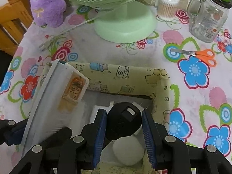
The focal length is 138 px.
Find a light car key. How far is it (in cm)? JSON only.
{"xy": [123, 121], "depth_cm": 11.8}
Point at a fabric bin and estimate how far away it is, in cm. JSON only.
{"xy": [125, 72], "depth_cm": 18.8}
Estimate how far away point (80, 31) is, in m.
0.36
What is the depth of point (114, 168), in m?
0.17
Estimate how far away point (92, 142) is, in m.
0.07
